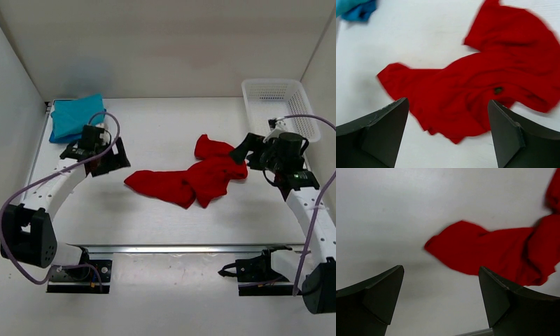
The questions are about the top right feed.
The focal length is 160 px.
Q: Would a 50 millimetres advance of the TCP along its approach vector fall short of the red shirt at column 488, row 87? Return a boolean.
A: true
Q: lateral delta fingertips to the red shirt at column 488, row 87
Don't use digits.
A: right sixty-nine millimetres
